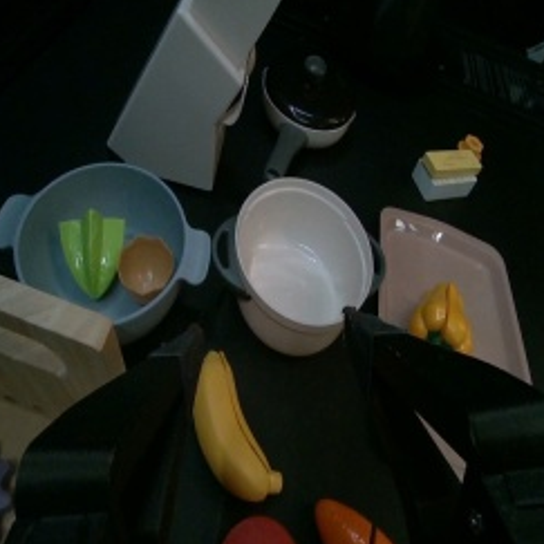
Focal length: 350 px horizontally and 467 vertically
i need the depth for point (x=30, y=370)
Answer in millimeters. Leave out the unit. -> 165
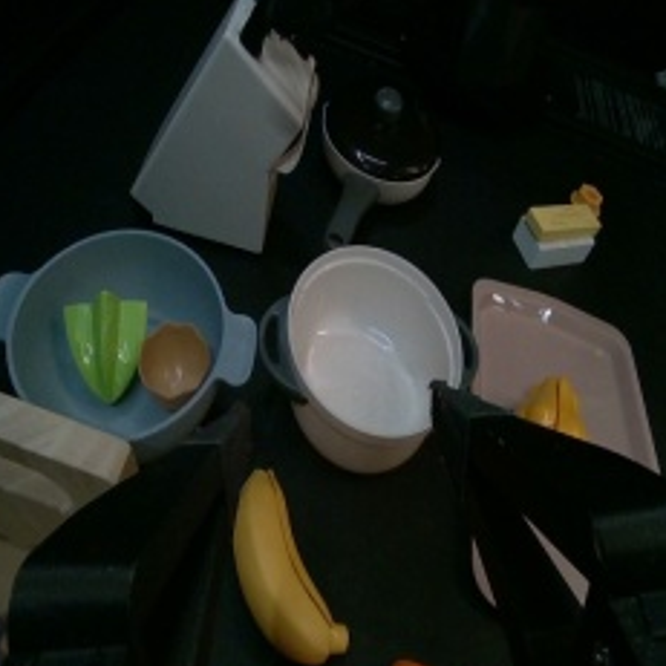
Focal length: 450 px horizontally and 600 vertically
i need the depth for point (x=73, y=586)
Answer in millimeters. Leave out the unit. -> 69
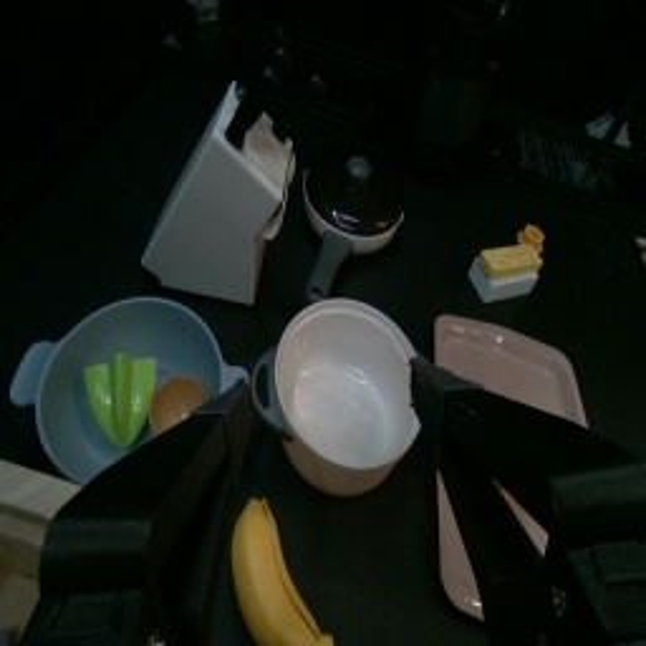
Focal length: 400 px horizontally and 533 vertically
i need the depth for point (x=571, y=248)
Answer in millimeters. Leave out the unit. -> 519
